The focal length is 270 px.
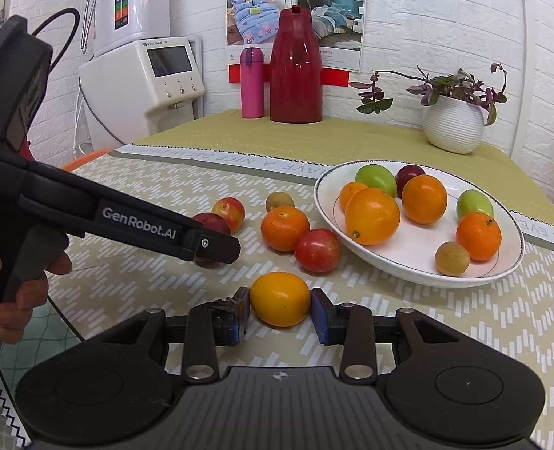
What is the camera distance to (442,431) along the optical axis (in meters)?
0.032

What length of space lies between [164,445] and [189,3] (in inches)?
40.47

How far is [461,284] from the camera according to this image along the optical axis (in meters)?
0.135

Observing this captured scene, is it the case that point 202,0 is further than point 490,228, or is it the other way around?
point 202,0

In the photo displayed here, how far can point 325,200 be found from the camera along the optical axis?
23.3cm

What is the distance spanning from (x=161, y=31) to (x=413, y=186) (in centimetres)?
85.9

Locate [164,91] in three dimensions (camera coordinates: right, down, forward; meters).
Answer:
(-0.318, -0.377, 0.654)

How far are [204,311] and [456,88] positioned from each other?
562mm

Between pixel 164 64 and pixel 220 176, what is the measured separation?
563mm

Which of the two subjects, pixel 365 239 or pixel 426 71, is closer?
pixel 365 239

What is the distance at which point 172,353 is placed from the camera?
13.1 cm

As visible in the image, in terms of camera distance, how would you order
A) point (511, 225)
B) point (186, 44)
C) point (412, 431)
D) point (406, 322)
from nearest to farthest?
point (412, 431)
point (406, 322)
point (511, 225)
point (186, 44)

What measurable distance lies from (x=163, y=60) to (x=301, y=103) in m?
0.436

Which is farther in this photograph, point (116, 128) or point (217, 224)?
point (116, 128)

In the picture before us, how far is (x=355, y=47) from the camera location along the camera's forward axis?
563 millimetres

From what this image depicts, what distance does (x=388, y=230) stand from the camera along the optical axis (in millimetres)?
186

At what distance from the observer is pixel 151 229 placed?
0.347 ft

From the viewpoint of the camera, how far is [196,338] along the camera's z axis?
7.1 centimetres

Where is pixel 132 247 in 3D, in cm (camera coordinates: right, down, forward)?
(-13.2, 2.0, 22.2)

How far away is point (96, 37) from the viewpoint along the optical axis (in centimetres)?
60.8

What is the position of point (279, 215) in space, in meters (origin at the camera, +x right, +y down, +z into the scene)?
(0.002, -0.007, 0.205)

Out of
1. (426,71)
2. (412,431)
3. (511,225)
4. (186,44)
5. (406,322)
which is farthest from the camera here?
(186,44)

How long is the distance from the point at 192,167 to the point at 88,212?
31.1cm
